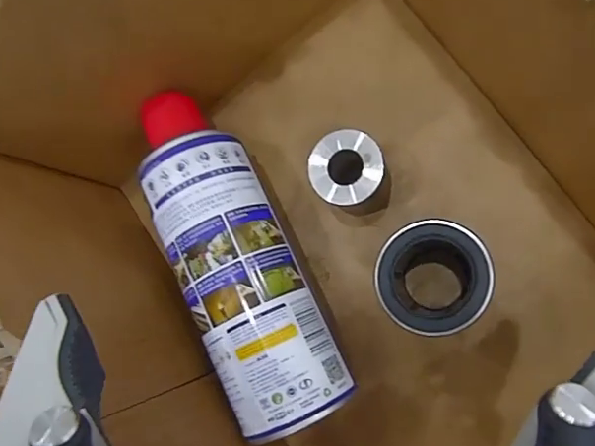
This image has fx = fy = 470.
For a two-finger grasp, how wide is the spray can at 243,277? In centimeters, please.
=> 5.9 cm
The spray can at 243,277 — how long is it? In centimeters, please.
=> 19.7 cm
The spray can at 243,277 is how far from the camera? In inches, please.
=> 9.1 in
